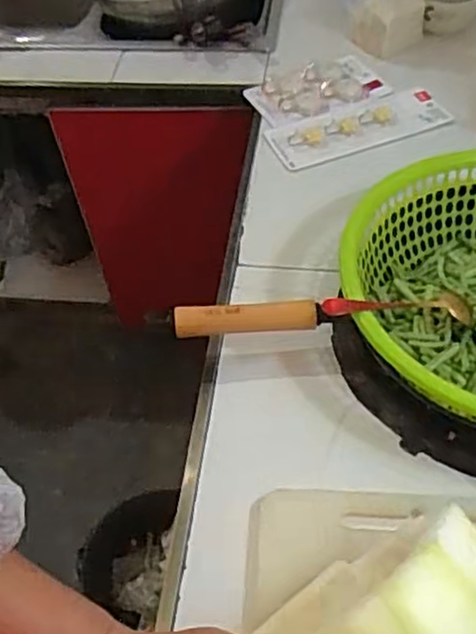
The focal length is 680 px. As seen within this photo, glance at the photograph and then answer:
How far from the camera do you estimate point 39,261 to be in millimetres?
1720

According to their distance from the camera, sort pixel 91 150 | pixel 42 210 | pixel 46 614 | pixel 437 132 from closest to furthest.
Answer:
pixel 46 614 < pixel 437 132 < pixel 91 150 < pixel 42 210

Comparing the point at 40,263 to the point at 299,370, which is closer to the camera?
the point at 299,370

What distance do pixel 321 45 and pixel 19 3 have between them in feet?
2.520

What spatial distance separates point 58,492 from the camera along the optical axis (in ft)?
4.857

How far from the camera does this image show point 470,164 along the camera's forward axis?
2.528 ft

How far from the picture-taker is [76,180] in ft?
4.538

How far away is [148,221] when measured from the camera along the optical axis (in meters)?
1.404

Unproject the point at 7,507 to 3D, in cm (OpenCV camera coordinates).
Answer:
(-13.0, 10.8, 38.2)

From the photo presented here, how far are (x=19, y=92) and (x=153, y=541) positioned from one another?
2.605 ft

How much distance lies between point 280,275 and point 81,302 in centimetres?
98.7

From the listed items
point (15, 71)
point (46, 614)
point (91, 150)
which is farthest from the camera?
point (91, 150)

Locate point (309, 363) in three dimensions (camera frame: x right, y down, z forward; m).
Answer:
(0.076, 0.050, 0.723)

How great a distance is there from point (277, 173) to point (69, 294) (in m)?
0.900

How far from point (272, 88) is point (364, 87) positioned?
0.141 meters

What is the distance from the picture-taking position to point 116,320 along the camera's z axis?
5.549 ft

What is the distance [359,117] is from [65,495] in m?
1.009

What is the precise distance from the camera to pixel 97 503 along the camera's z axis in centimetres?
147.0

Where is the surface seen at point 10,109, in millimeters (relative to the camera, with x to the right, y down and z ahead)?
(-431, -393, 1290)

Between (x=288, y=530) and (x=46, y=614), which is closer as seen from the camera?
(x=46, y=614)

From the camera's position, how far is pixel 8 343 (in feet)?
5.835

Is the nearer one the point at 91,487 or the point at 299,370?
the point at 299,370

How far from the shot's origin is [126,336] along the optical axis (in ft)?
5.607
